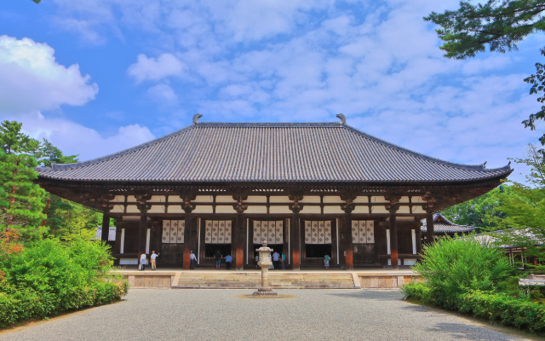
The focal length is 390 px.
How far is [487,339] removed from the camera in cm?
667

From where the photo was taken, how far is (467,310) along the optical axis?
349 inches

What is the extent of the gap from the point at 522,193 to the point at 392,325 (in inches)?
156

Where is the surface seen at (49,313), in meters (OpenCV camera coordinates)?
(-5.07, 3.25, 8.87)

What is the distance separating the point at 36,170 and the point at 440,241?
1758cm

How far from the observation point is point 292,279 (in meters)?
16.4

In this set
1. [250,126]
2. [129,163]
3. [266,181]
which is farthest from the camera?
[250,126]

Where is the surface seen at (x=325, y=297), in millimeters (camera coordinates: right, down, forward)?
(1715, 4102, 12539)

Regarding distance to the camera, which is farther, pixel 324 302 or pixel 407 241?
pixel 407 241

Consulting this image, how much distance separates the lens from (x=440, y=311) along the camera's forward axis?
384 inches

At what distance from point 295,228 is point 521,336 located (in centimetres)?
1241

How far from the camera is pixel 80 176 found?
18.5m

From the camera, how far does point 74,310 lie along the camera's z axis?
9844 millimetres

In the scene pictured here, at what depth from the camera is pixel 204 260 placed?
20.5 m

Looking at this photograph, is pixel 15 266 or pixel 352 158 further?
pixel 352 158

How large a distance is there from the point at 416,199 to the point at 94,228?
3057 centimetres

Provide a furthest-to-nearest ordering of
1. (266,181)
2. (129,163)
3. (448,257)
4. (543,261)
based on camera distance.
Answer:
(129,163)
(266,181)
(448,257)
(543,261)

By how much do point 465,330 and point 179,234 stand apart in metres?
16.0

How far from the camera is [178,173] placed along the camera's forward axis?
19.2m

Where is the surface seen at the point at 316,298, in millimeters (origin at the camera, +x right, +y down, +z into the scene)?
(1384, 4045, 12281)

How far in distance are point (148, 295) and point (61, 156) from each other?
37628 mm

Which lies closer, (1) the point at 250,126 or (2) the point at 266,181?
(2) the point at 266,181

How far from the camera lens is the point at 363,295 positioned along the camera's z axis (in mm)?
13430
